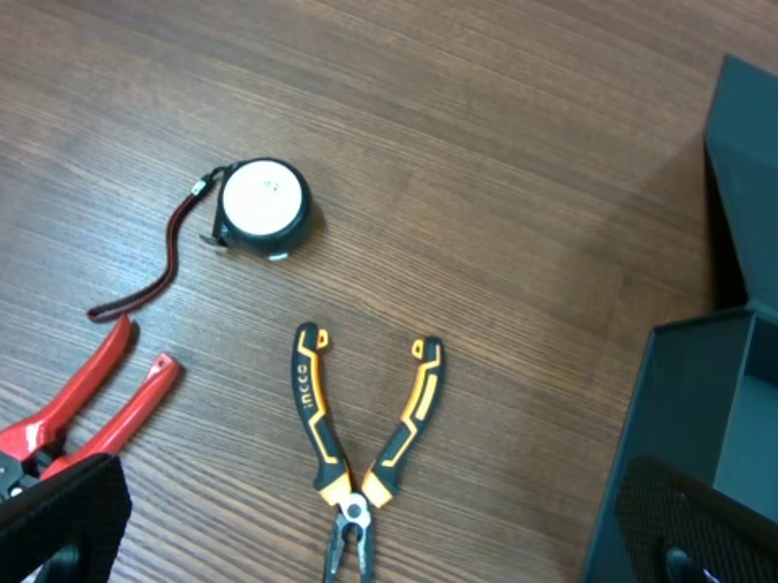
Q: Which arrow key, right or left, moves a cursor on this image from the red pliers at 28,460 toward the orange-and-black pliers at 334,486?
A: right
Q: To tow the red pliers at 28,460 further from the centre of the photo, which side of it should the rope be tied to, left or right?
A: left
